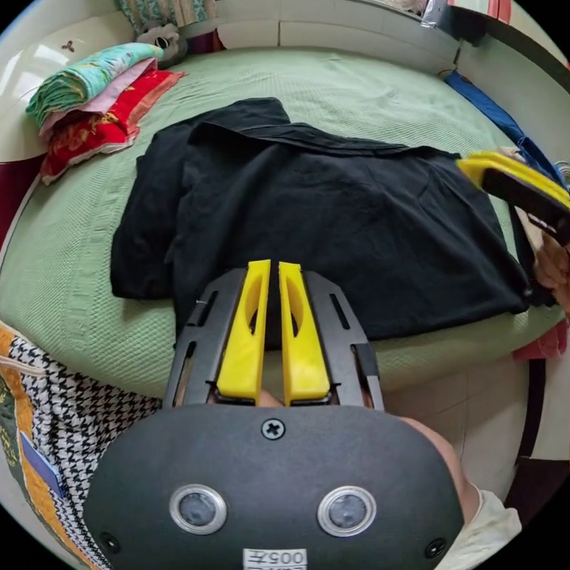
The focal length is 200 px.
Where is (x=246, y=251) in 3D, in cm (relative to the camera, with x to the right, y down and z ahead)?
(-5.2, -4.6, 27.0)

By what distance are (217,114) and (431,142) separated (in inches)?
21.86

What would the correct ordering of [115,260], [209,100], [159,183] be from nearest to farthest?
[115,260] < [159,183] < [209,100]

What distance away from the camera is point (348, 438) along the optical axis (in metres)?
0.05

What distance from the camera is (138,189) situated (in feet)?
0.87

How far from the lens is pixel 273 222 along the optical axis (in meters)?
0.28

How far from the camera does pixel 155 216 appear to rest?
10.22 inches

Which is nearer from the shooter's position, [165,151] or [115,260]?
[115,260]

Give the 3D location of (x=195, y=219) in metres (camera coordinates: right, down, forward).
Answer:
(-0.128, -0.093, 0.264)

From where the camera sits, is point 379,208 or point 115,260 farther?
point 379,208

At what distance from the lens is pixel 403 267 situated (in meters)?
0.28

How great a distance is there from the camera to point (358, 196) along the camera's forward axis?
0.30 metres

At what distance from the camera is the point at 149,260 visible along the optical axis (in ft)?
0.85

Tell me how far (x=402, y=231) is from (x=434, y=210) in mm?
120

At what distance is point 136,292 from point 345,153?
0.44 metres

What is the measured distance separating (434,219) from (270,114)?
386mm

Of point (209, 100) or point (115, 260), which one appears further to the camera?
point (209, 100)

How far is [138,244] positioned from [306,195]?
0.886 ft

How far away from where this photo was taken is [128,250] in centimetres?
24.4

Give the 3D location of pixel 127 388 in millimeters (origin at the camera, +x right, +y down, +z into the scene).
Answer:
(-274, 186, 264)

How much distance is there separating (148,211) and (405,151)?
0.52 metres

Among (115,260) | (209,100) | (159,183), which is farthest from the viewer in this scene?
(209,100)

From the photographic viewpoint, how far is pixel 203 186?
0.27 meters
